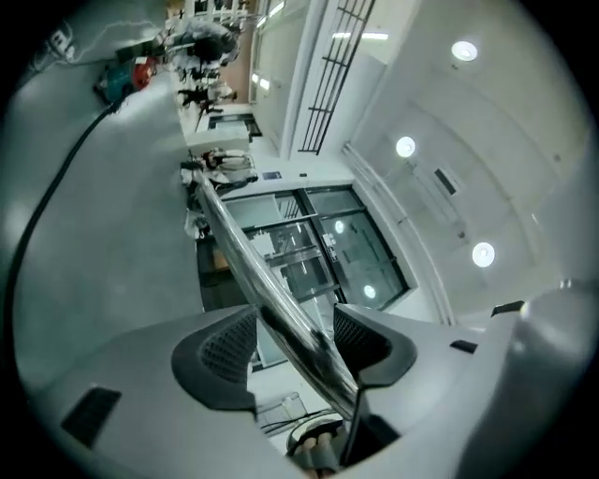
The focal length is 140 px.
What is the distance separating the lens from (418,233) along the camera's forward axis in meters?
3.131

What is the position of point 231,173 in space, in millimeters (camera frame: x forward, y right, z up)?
(2616, -1370, 1307)

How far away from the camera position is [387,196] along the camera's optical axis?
348.9cm

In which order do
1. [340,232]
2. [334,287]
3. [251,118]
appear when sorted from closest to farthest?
1. [334,287]
2. [340,232]
3. [251,118]

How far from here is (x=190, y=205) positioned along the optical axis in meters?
2.357

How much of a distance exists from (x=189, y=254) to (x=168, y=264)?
744 millimetres

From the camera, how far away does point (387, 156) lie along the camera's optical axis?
3488 millimetres

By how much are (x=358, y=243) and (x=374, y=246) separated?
519 mm

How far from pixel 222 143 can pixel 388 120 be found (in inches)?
189.84

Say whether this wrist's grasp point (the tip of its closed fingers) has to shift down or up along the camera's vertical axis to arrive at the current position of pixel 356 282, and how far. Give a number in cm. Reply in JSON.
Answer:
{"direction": "down", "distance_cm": 95.7}

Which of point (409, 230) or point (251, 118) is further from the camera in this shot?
point (251, 118)

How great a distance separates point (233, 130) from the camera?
333.3 centimetres

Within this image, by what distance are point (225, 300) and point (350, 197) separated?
4.276 metres

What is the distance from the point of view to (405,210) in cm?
336.7

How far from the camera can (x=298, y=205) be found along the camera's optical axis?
3.638 metres

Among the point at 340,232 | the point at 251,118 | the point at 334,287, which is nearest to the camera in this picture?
the point at 334,287

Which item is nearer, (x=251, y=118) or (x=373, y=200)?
(x=373, y=200)

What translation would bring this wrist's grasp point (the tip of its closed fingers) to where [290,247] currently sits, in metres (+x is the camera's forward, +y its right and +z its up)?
(2.859, -0.179, -0.159)

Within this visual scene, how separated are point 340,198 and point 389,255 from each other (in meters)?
2.174

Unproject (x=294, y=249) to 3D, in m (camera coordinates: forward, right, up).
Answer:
(2.968, -0.092, -0.252)

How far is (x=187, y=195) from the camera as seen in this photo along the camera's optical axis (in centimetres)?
240.0

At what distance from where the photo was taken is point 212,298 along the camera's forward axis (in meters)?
2.211

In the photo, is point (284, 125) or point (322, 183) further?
point (322, 183)

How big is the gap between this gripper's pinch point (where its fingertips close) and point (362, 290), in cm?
338.7

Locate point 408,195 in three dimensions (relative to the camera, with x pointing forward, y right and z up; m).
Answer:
(3.219, 2.969, 1.121)

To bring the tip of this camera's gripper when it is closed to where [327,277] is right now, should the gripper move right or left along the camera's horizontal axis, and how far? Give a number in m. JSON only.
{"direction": "right", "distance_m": 0.572}

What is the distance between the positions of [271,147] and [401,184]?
3979mm
